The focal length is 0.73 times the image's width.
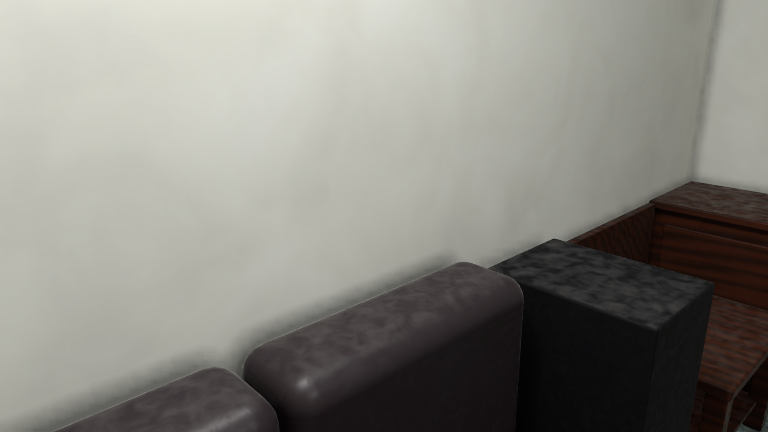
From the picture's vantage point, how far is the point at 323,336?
1077mm

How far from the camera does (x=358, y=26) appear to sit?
111.1 cm

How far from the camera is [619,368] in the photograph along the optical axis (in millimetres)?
1281

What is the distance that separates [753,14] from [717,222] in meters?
0.85

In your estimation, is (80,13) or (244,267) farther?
(244,267)

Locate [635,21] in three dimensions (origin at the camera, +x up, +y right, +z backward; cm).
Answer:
(64.5, 83.4, -186.7)

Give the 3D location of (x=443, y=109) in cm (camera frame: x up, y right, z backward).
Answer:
(25.1, 14.0, -133.0)

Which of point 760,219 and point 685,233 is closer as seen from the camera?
point 760,219

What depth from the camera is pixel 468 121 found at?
140.1 centimetres

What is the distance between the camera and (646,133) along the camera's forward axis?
6.940 feet

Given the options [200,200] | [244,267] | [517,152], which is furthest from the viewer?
[517,152]

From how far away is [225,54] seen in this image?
0.94 meters

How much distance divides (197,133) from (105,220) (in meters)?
0.20

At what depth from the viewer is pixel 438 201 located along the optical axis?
4.563 ft

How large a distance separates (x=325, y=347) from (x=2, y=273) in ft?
1.71

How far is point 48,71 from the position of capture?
0.77 meters

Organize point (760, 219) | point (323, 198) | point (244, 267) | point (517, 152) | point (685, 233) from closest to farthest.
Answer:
point (244, 267) < point (323, 198) < point (517, 152) < point (760, 219) < point (685, 233)

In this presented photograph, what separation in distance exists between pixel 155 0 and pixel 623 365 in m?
1.18

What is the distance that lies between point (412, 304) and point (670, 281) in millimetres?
698

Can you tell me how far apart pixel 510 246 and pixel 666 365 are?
0.52m

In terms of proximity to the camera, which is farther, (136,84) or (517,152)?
(517,152)

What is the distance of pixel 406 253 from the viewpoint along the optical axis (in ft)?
4.44

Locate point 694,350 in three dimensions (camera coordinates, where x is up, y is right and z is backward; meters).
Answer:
(-0.337, 0.777, -1.410)
